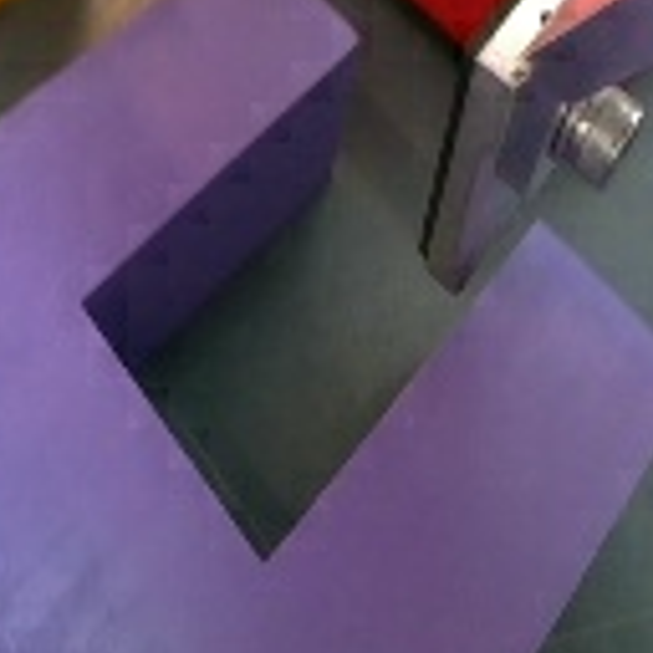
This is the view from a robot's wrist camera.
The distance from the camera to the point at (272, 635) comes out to 104 mm.
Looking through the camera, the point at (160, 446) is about 110 mm away.
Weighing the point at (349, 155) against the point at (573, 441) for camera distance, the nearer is the point at (573, 441).
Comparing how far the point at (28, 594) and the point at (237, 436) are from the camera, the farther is the point at (237, 436).
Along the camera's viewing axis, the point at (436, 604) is 110 mm out.
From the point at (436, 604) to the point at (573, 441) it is 29 mm.
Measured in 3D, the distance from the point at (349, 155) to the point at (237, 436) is 56 mm.
